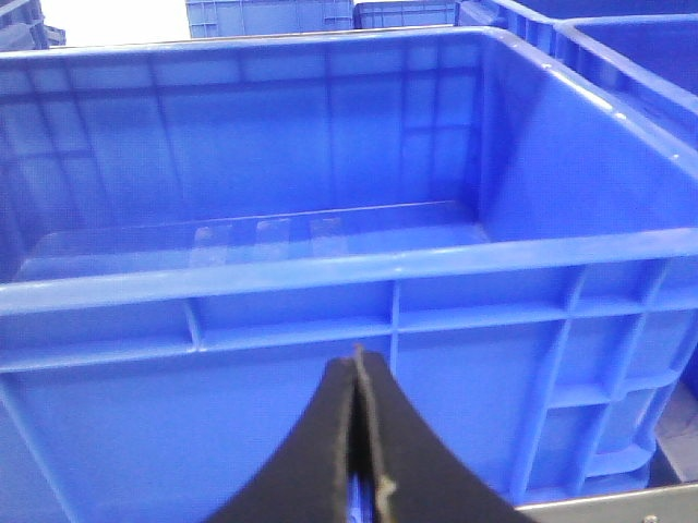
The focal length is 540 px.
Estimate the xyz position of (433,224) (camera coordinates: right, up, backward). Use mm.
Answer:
(81, 22, -494)

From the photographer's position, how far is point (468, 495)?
66 mm

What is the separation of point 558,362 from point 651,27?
1.305 ft

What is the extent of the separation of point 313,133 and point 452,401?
1.005ft

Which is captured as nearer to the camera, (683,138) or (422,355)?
(422,355)

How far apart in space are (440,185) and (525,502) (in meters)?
0.310

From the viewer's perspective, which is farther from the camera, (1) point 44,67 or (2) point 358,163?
(2) point 358,163

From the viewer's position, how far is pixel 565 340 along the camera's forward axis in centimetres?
20.2

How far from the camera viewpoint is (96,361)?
18.3 centimetres

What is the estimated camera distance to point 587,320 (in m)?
0.201

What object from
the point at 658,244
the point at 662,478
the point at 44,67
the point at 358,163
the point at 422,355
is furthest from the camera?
the point at 358,163

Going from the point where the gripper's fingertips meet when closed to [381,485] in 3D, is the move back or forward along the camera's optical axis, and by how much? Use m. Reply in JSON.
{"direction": "back", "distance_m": 0.048}

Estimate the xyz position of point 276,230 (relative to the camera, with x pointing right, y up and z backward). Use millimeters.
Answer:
(-64, 17, -494)

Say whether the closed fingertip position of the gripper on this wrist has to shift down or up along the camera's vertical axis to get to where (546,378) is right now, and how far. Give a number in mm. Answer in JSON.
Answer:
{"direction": "down", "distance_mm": 19}

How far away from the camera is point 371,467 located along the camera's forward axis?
3.11 inches

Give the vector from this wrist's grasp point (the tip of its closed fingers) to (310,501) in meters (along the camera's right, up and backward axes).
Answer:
(-0.007, 0.001, 0.051)

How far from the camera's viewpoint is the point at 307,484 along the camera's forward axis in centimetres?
6.9

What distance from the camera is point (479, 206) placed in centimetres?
49.1

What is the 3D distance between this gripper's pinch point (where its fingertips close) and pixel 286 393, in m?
0.100

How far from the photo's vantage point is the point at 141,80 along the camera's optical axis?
0.429 m

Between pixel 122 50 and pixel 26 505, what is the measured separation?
32.6 centimetres

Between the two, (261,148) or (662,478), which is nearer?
(662,478)

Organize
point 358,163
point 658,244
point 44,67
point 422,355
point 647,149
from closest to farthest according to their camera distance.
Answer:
point 658,244, point 422,355, point 647,149, point 44,67, point 358,163

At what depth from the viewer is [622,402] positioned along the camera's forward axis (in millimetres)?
236

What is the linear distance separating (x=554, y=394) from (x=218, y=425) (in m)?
0.137

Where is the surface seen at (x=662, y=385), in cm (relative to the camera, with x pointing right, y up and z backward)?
(13.3, -5.7, -22.8)

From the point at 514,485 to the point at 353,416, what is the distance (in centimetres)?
20.4
